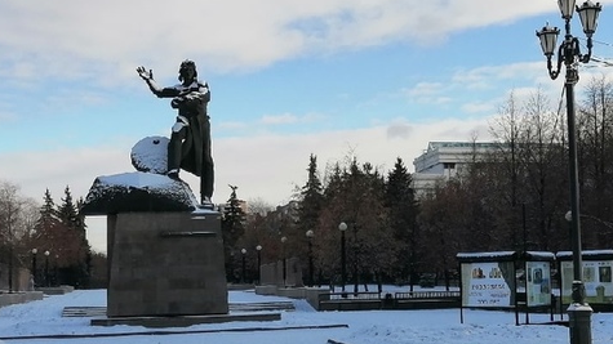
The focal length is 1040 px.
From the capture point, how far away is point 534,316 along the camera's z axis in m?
30.3

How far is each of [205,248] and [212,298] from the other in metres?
1.48

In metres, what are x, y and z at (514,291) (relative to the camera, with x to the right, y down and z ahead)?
(5.66, 3.27, 28.00)

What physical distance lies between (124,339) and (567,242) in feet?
105

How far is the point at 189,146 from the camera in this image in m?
31.8

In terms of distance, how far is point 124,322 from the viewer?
29.8 m

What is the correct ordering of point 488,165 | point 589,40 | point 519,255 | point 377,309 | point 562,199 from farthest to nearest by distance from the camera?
point 488,165 > point 562,199 > point 377,309 > point 519,255 > point 589,40

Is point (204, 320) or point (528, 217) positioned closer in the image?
point (204, 320)

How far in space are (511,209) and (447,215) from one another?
14100 millimetres

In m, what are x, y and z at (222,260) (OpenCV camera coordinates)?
(-2.49, 2.65, 31.04)

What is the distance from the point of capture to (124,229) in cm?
3008

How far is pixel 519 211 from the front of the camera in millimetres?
54319

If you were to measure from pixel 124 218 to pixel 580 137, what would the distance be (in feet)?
116

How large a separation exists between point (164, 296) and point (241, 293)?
134 ft

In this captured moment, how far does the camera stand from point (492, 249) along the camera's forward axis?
56.7 metres

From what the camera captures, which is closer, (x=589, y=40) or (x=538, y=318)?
(x=589, y=40)

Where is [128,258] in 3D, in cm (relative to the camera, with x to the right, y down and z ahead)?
(-513, 250, 3021)

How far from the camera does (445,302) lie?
41.9 m

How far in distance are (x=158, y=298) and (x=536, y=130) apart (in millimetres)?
34378

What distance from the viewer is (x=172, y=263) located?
99.5 ft

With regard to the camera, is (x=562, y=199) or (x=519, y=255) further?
(x=562, y=199)

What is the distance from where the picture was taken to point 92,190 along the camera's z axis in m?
30.6

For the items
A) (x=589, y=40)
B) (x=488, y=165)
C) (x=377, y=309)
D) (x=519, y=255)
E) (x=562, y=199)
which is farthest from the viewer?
(x=488, y=165)
